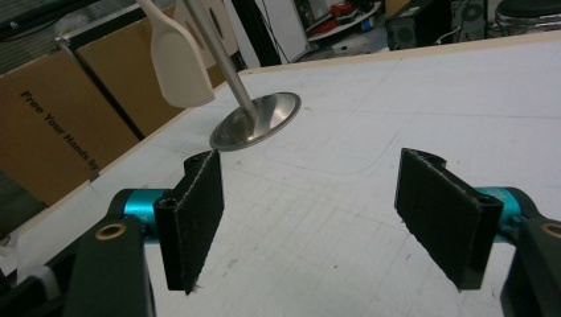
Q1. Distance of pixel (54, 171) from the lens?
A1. Its depth is about 166.1 centimetres.

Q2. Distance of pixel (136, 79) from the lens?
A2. Its depth is about 182.9 centimetres.

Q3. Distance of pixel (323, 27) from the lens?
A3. Its depth is about 289.5 centimetres.

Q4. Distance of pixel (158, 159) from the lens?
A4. Its depth is about 46.5 centimetres.

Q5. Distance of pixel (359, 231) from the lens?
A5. Its depth is about 20.0 centimetres.

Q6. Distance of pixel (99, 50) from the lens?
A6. Its depth is about 169.6 centimetres.

